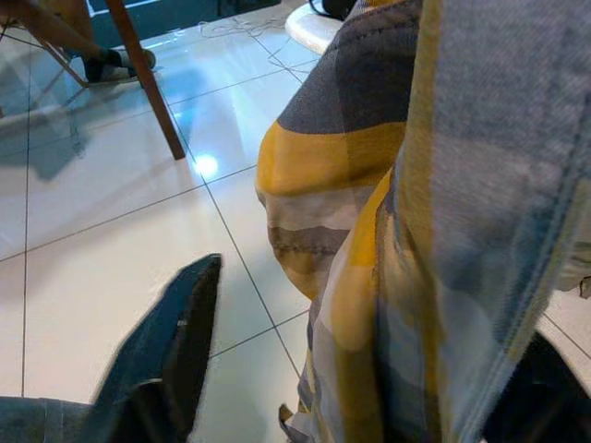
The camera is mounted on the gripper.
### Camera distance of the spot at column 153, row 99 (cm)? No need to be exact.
about 104 centimeters

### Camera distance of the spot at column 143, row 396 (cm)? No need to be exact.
about 7 centimeters

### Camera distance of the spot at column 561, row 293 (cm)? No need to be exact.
about 84 centimeters

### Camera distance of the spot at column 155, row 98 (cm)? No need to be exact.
about 104 centimeters

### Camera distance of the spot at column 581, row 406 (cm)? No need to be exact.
about 6 centimeters

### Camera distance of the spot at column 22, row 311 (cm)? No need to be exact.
about 91 centimeters

